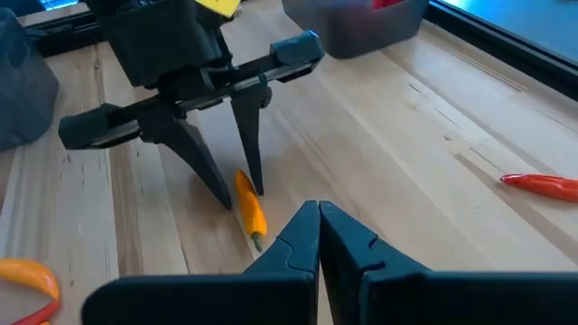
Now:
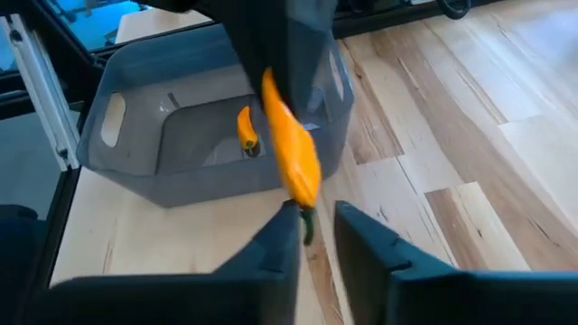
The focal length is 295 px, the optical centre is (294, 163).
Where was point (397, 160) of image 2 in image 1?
hidden
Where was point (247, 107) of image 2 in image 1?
out of view
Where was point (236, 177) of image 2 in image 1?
out of view
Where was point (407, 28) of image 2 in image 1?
hidden
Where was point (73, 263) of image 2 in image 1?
out of view
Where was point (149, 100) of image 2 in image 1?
out of view
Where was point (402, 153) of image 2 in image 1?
hidden
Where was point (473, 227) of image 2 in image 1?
[135, 151]
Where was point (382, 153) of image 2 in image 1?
hidden
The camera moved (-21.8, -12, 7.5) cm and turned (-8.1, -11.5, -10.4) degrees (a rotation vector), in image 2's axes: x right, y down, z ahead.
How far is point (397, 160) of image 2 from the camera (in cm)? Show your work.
In image 1: hidden, so can't triangulate
Estimated depth ≈ 25.6 cm
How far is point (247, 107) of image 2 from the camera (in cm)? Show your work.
In image 1: out of view, so can't triangulate
Estimated depth ≈ 29.9 cm
